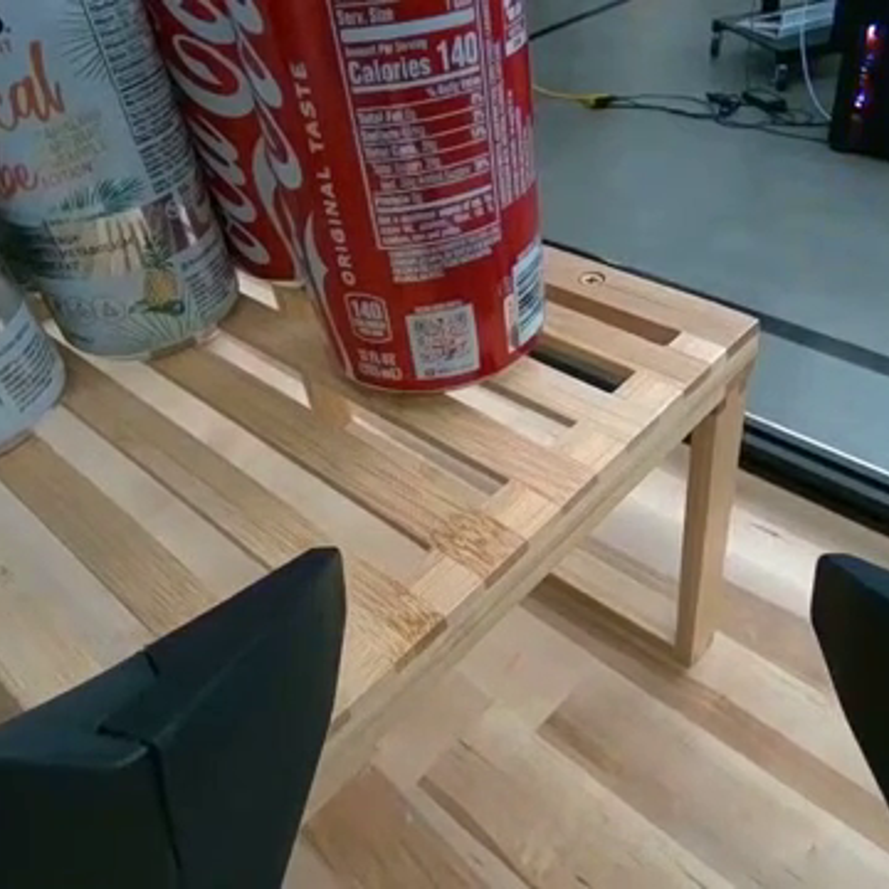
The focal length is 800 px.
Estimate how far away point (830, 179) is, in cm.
257.3
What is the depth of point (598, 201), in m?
2.596
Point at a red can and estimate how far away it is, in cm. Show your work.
Location: (411, 171)
Edge pixels: (287, 199), (534, 182)
Size in pixels = √((534 - 287)² + (199 - 182)²) = 248 px
True size ≈ 5.9 cm
Depth = focal length · true size / size in pixels = 800 · 5.9 / 248 = 19.0 cm
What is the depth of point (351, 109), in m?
0.165
